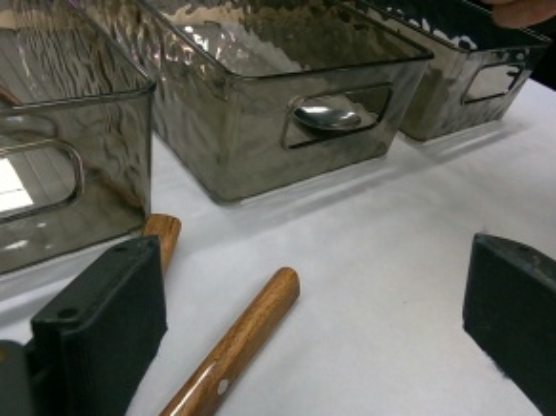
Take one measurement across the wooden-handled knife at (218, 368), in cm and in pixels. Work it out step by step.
Actual size ≈ 1.4 cm
Endpoints: (206, 359), (234, 382)
Size in pixels = √((234 - 206)² + (382 - 359)²) = 36 px
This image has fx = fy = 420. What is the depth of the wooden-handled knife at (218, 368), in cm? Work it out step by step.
Distance = focal length × actual size / size in pixels = 420 × 1.4 / 36 = 16.3 cm
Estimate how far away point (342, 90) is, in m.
0.23
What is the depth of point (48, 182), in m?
0.16
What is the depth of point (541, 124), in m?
0.42
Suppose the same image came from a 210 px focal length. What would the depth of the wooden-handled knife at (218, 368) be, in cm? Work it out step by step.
Distance = focal length × actual size / size in pixels = 210 × 1.4 / 36 = 8.2 cm
